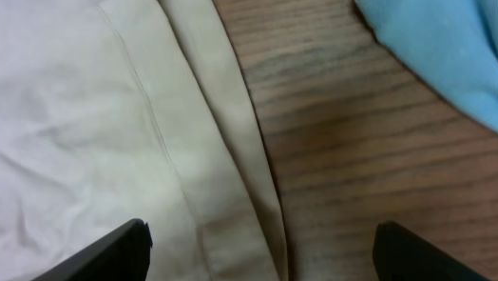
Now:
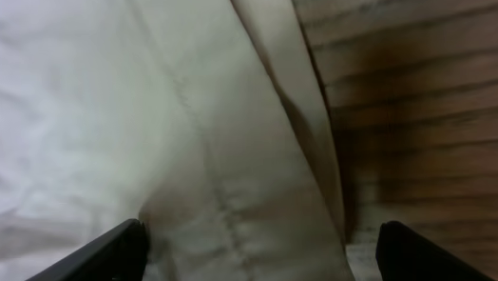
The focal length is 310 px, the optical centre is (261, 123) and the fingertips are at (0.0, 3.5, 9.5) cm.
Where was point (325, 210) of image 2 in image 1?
[277, 270]
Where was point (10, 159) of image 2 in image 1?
[48, 231]
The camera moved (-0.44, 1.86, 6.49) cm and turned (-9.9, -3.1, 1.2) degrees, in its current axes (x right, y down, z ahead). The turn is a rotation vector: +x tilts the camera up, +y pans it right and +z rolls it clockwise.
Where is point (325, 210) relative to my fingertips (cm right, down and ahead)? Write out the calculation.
Match in image 1: (277, 270)
Lens distortion: small
With the camera's turn undone = (277, 270) rotated by (9.9, 3.1, -1.2) degrees = (295, 209)
Shift in x = 295 - 325 = -30 px
Pixels from centre = 295 - 261 = 34 px
Depth = (focal length * move right - pixels from centre * move ahead) / shift = (310 * (-0.44) - 34 * 6.49) / (-30) = (-136.4 - 220.66) / (-30) = -357.06 / (-30) = 11.9 cm
Right of the camera = (x - centre x) * depth / focal length = (325 - 261) * 11.9 / 310 = 2.5 cm
Down from the camera = (y - centre y) * depth / focal length = (210 - 123) * 11.9 / 310 = 3.3 cm
From the fingertips = (right, down, depth) - fingertips = (2.5, 3.3, 11.9) - (0.0, 3.5, 9.5) = (2.5, -0.2, 2.4) cm
If I closed now, would that point be between the fingertips? no
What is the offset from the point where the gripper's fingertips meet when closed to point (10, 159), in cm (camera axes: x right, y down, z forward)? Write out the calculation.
Match in image 1: (48, 231)
Lens distortion: small
With the camera's turn undone = (48, 231) rotated by (9.9, 3.1, -1.2) degrees = (82, 175)
Shift in x = 82 - 10 = 72 px
Pixels from centre = 82 - 261 = -179 px
Depth = (focal length * move right - pixels from centre * move ahead) / shift = (310 * (-0.44) - (-179) * 6.49) / 72 = (-136.4 - (-1161.71)) / 72 = 1025.31 / 72 = 14.2 cm
Right of the camera ~ -11.7 cm
Down from the camera ~ 1.7 cm
From the fingertips = (right, down, depth) - fingertips = (-11.7, 1.7, 14.2) - (0.0, 3.5, 9.5) = (-11.7, -1.8, 4.7) cm
If I closed now, would that point be between the fingertips? no
